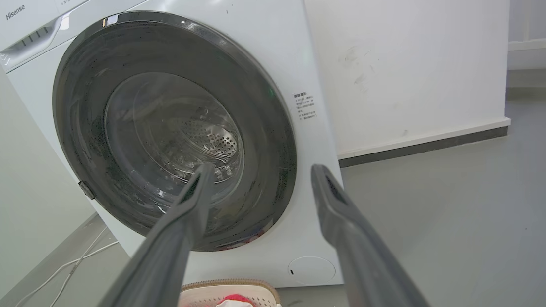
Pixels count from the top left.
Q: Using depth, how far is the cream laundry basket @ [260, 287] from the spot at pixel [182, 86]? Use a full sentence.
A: The cream laundry basket @ [260, 287] and the spot at pixel [182, 86] sit about 45.6 centimetres from each other.
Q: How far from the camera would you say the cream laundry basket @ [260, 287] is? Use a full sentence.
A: The cream laundry basket @ [260, 287] lies at roughly 53.7 centimetres from the camera.
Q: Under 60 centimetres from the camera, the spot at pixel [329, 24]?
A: no
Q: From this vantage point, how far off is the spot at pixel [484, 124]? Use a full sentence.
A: The range from the camera to the spot at pixel [484, 124] is 99.3 centimetres.
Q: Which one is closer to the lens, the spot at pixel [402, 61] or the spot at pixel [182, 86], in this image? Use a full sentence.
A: From the camera's viewpoint, the closer of the spot at pixel [402, 61] and the spot at pixel [182, 86] is the spot at pixel [182, 86].
